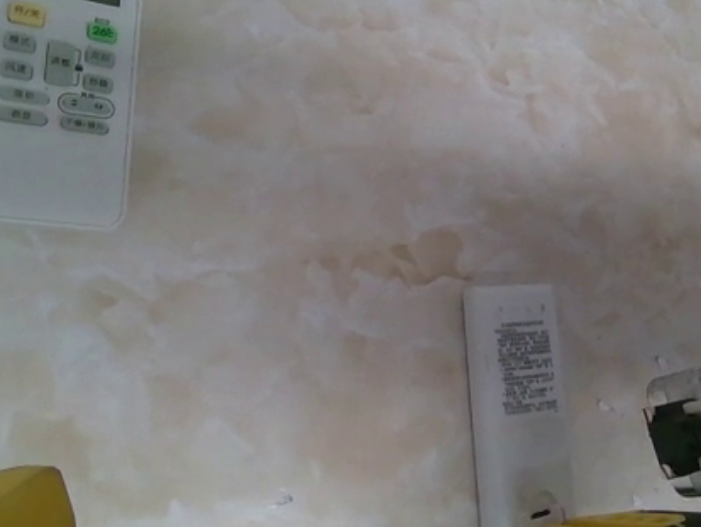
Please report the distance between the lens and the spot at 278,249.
Its depth is about 292mm.
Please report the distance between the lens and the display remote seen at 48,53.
Its depth is about 251mm.
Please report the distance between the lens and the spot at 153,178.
Its depth is about 276mm.
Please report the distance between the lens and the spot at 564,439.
Its depth is about 314mm.
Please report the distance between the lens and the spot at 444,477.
Its depth is about 308mm.
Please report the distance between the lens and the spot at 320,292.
Its depth is about 297mm.
